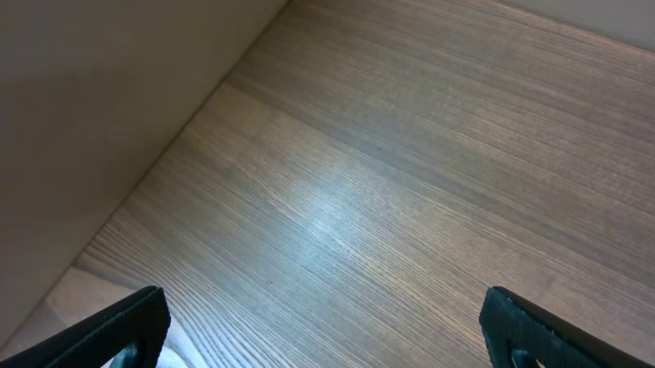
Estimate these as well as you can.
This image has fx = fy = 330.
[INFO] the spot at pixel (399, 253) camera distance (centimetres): 35.5
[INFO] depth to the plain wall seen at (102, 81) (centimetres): 34.4
